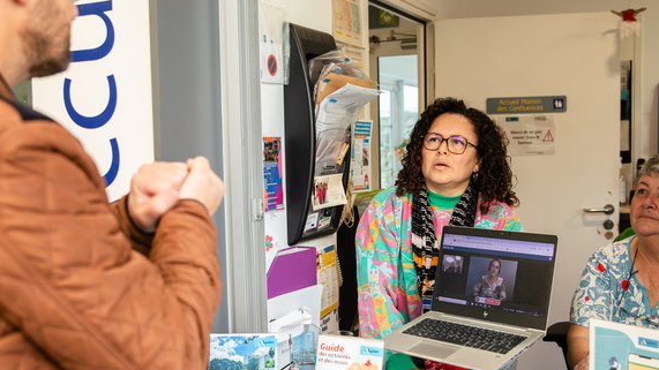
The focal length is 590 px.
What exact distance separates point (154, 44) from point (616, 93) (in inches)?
119

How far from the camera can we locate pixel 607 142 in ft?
11.5

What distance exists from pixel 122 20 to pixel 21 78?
64cm

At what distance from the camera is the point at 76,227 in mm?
575

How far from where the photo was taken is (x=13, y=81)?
0.67 m

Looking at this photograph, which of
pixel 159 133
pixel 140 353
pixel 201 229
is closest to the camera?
pixel 140 353

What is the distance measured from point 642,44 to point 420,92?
4.90 ft

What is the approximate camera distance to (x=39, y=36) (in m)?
0.65

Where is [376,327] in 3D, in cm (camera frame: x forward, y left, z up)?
(167, -13, -40)

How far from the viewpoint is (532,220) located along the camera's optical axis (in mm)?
3689

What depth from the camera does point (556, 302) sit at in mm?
3592

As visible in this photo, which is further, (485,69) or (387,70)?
(387,70)

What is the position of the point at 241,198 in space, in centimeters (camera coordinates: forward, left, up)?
(146, 21, -3)

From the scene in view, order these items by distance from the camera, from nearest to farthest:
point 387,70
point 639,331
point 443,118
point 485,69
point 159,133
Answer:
point 639,331, point 159,133, point 443,118, point 485,69, point 387,70

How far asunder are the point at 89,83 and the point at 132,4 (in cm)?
20

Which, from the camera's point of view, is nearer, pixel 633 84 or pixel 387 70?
pixel 633 84

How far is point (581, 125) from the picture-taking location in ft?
11.7

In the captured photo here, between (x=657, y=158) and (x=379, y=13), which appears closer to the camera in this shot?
(x=657, y=158)

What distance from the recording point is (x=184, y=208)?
0.72m

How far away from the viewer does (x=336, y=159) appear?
76.1 inches

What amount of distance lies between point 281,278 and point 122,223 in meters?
0.98

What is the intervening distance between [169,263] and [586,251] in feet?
11.0

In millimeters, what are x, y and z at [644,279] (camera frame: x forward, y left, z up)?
(1760, -931, -279)
